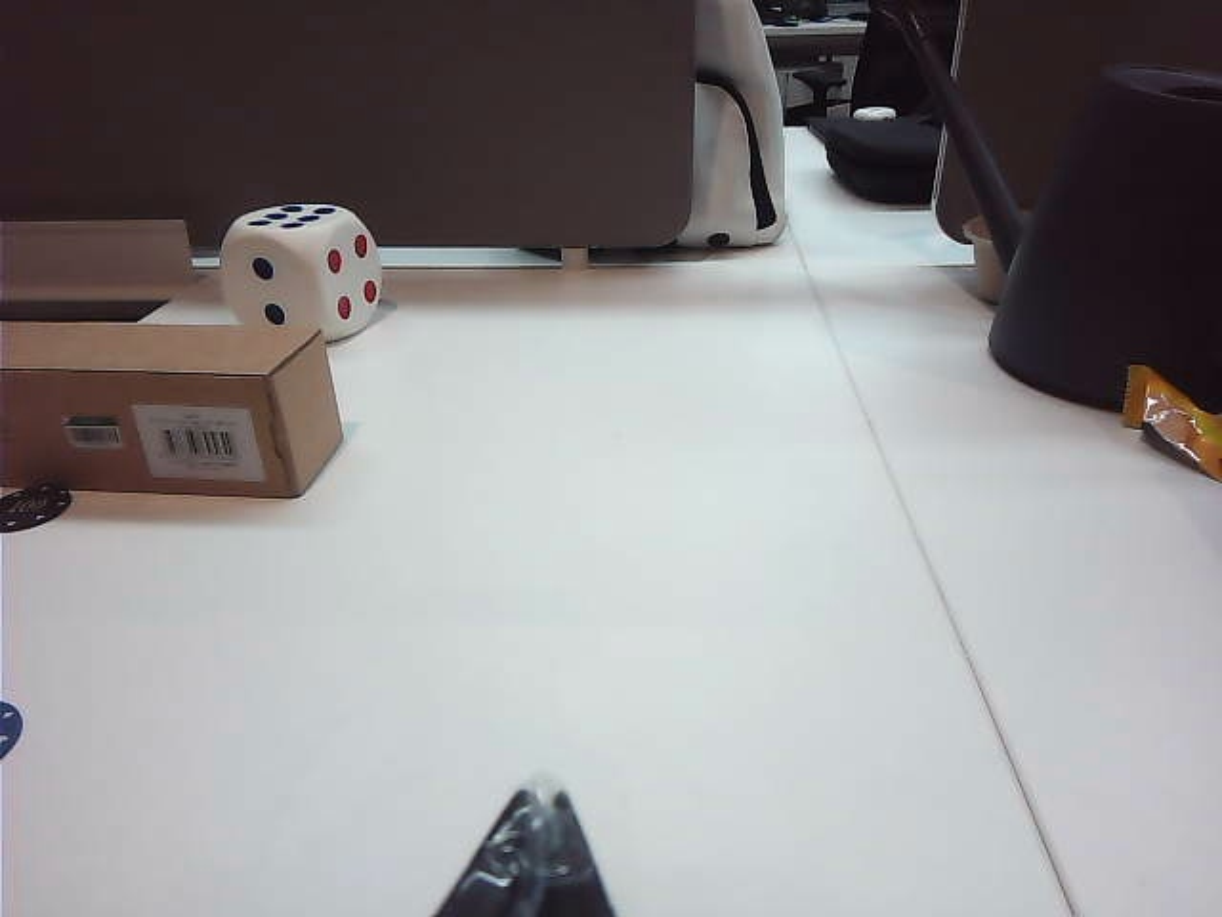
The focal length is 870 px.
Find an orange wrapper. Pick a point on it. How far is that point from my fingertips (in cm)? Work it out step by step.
Where the fingertips would meet: pixel (540, 794), depth ≈ 9.6 cm
Orange wrapper: pixel (1175, 419), depth ≈ 46.0 cm
Ahead = object depth - fingertip depth = 46.0 - 9.6 = 36.4 cm
Right of the fingertips ≈ 30.1 cm
Down from the fingertips ≈ -5.6 cm
Distance = sqrt(ahead^2 + right^2 + down^2) = sqrt(36.4^2 + 30.1^2 + (-5.6)^2) = 47.6 cm
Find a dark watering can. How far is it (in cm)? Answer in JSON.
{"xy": [1117, 230], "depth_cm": 47.6}
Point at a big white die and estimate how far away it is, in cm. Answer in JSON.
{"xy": [298, 268], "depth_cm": 58.3}
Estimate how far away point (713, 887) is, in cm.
24.9
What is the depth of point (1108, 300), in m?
0.49
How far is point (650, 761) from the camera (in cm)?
28.9
